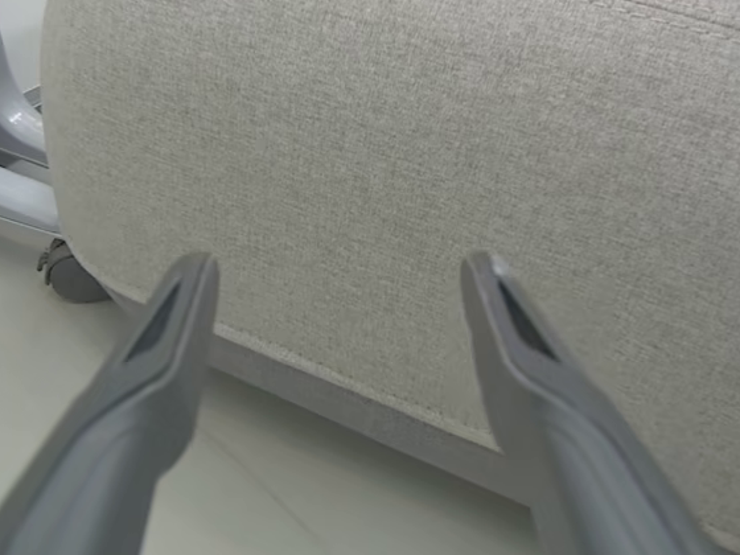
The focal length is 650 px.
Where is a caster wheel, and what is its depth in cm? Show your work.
Position in the image: (58, 274)
Endpoints: (45, 251), (89, 302)
Apparent size = sqrt((89 - 45)^2 + (302 - 251)^2) = 67 px
True size ≈ 5.4 cm
Distance from the camera = focal length * true size / apparent size = 650 * 5.4 / 67 = 52.4 cm
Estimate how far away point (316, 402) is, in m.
0.389
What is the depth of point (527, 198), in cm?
24.6
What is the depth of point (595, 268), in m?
0.248
